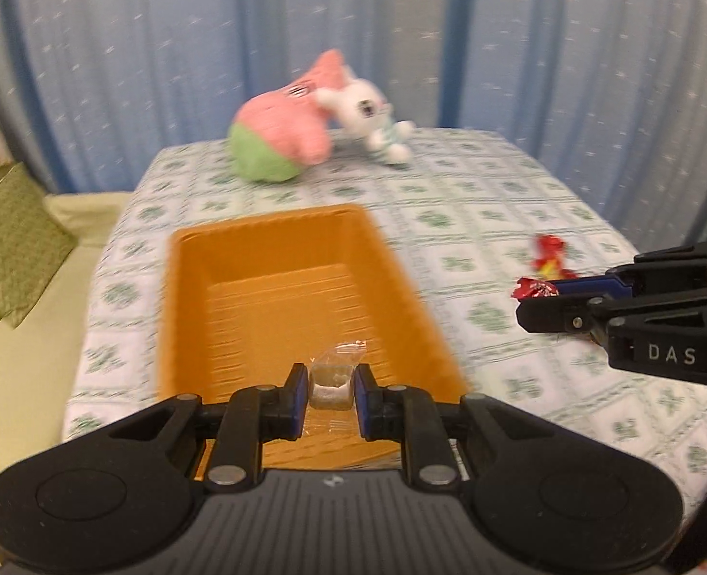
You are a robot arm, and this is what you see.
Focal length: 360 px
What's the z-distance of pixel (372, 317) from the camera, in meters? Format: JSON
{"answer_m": 0.353}
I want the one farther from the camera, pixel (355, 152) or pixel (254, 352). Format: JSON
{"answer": "pixel (355, 152)"}
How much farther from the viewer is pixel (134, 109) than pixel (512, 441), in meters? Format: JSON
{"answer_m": 0.720}
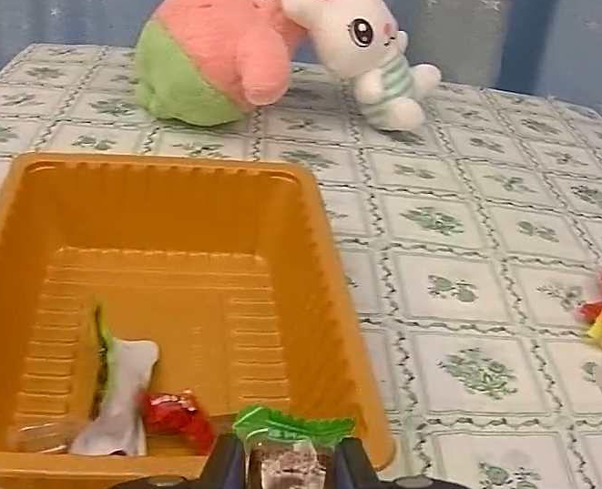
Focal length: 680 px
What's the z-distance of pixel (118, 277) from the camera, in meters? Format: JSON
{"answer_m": 0.460}
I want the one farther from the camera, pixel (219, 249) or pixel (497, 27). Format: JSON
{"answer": "pixel (497, 27)"}
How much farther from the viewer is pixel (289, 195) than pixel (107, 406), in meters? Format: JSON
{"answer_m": 0.149}
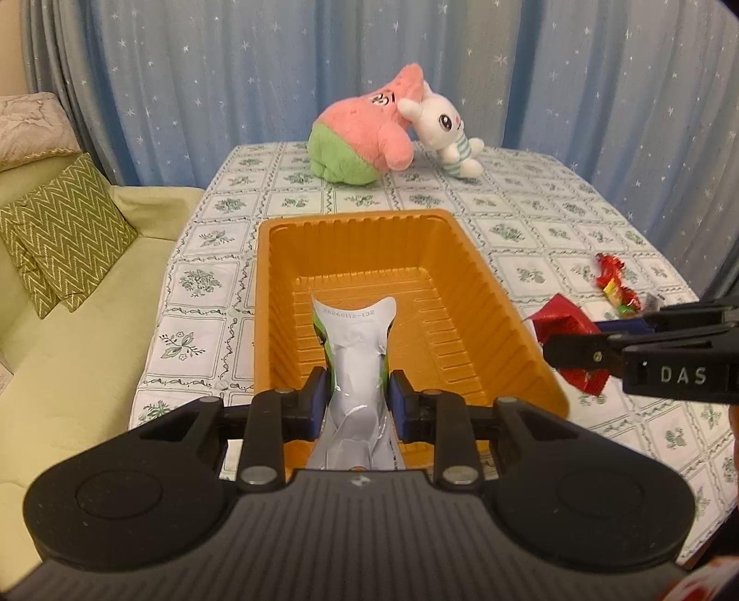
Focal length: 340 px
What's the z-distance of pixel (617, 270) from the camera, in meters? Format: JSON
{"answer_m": 0.391}
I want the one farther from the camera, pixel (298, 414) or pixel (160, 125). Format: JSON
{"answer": "pixel (160, 125)"}
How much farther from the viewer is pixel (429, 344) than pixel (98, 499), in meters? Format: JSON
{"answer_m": 0.284}
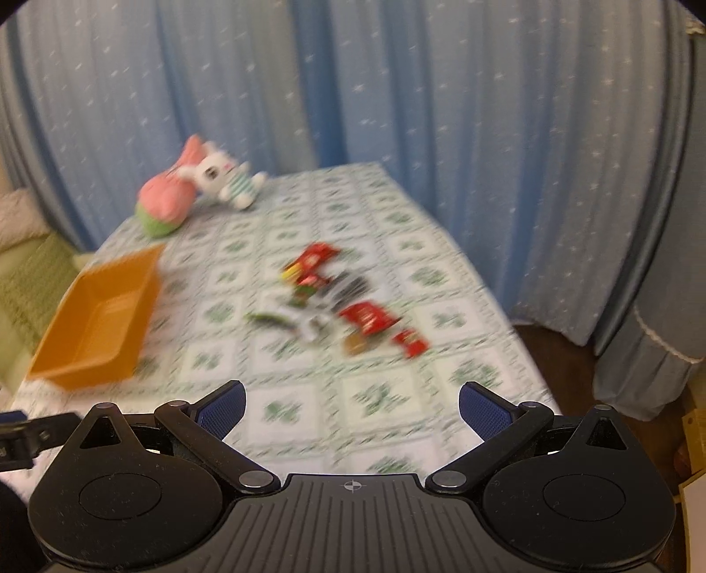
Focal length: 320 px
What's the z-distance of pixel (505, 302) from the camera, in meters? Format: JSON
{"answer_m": 1.189}
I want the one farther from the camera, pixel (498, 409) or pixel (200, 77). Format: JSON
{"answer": "pixel (200, 77)"}
